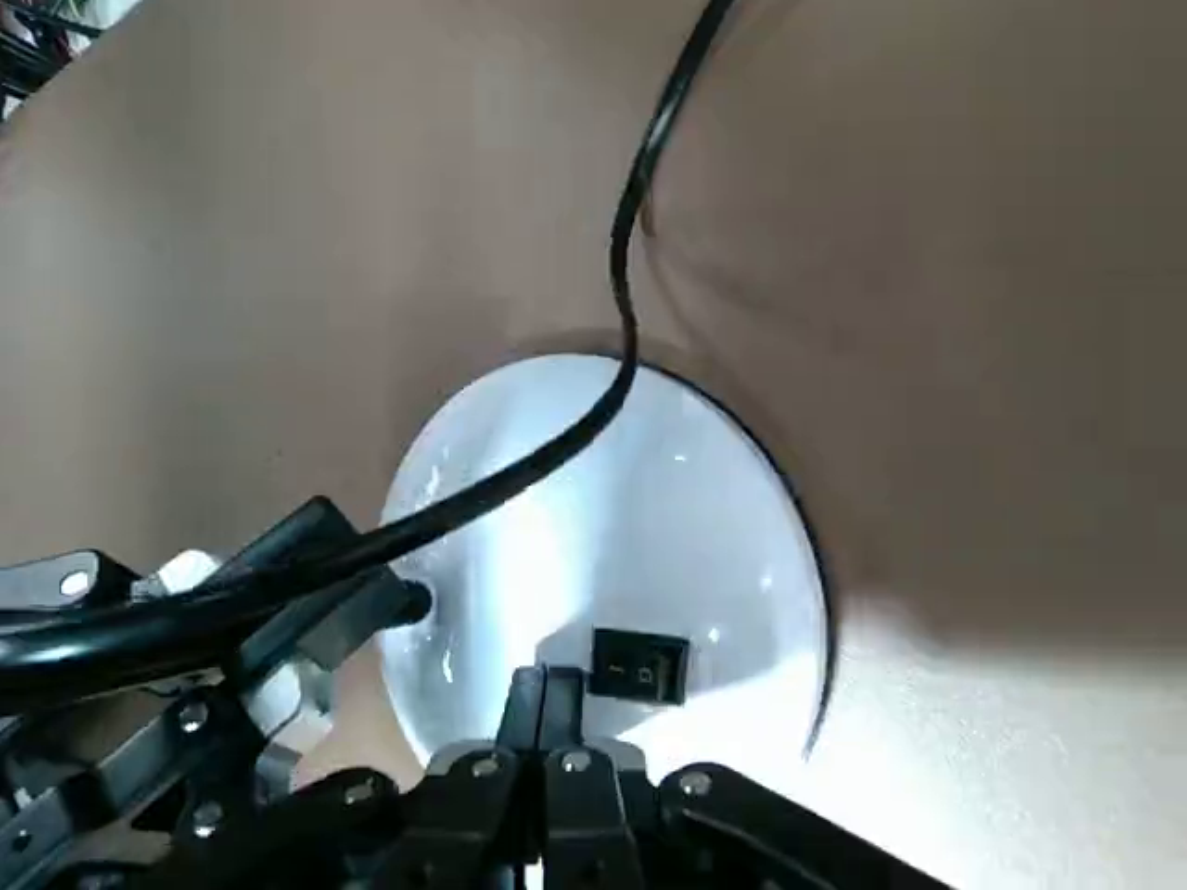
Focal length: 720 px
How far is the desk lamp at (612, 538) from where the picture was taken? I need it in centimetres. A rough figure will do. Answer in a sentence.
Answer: The desk lamp at (612, 538) is at a depth of 18 centimetres.
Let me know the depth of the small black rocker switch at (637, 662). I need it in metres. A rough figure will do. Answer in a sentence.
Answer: From where the picture was taken, the small black rocker switch at (637, 662) is about 0.18 metres away.
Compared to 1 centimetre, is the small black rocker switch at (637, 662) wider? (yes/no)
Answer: yes
